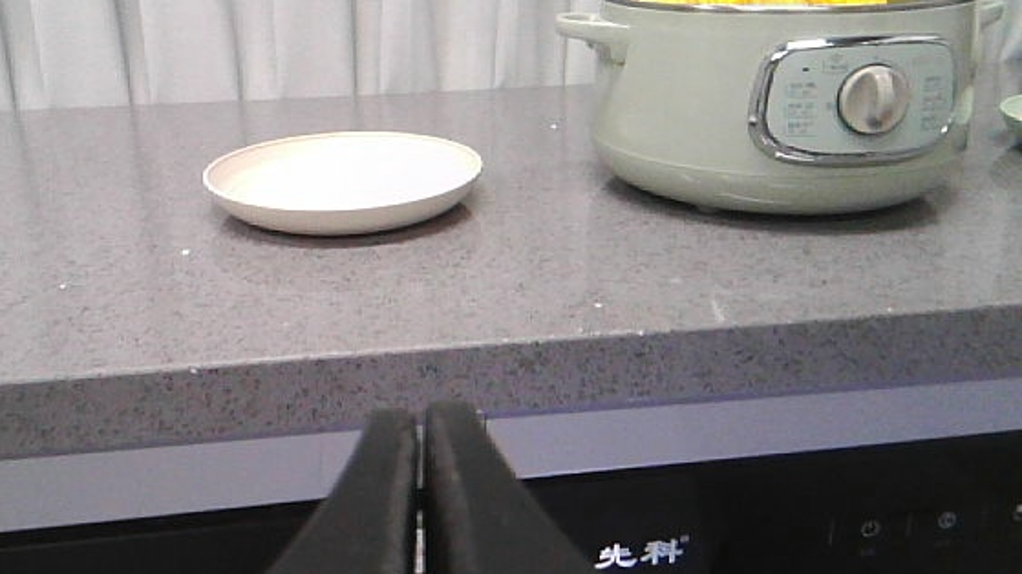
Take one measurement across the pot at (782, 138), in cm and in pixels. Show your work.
Actual span: about 12.5 cm
Edges: (779, 5), (785, 212)
Apparent span = sqrt((785 - 779)^2 + (212 - 5)^2) = 207 px
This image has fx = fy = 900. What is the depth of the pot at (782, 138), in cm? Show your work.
Distance from the camera = focal length * actual span / apparent span = 900 * 12.5 / 207 = 54.3 cm
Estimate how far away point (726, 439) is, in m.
0.491
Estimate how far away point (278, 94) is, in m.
1.036
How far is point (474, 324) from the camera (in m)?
0.464
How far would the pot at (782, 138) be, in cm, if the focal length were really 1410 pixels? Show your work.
Distance from the camera = focal length * actual span / apparent span = 1410 * 12.5 / 207 = 85.1 cm
